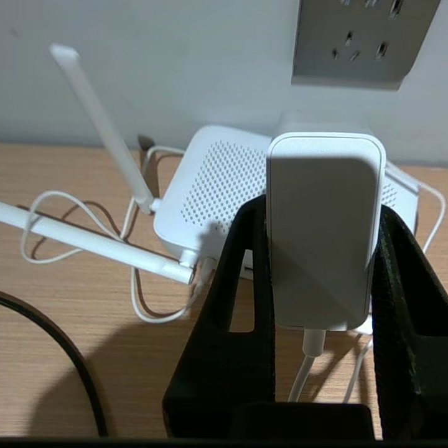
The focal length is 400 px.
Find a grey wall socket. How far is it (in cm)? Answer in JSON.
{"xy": [362, 44], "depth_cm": 28.7}
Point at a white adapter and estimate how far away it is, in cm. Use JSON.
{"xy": [322, 237], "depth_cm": 10.6}
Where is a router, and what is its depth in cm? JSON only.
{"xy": [213, 186], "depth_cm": 33.4}
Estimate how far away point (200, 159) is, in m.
0.344
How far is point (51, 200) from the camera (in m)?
0.369
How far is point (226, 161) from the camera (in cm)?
34.7
